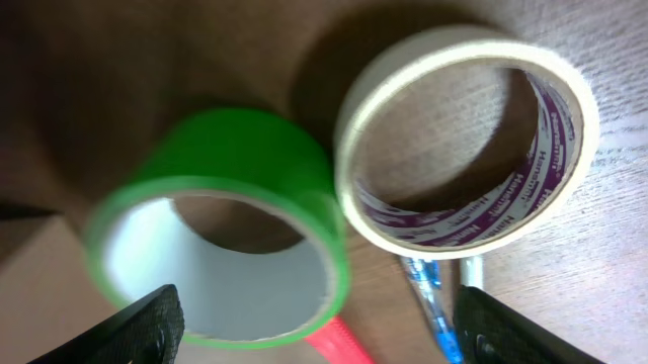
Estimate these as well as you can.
**Question:** To shrink the gap between the green tape roll at pixel [237, 155] and the blue pen at pixel [421, 268], which way in the picture should the green tape roll at pixel [237, 155] be slid, right or left?
**Answer:** right

**Question:** If the green tape roll at pixel [237, 155] were spun around to face directly toward the blue pen at pixel [421, 268], which side of the picture would it be facing, right or left?
**Answer:** right

**Question:** In the OpenGL convention, where the camera looks down the negative z axis, which object has the more negative z value, the green tape roll at pixel [237, 155] or the blue pen at pixel [421, 268]?
**Answer:** the blue pen

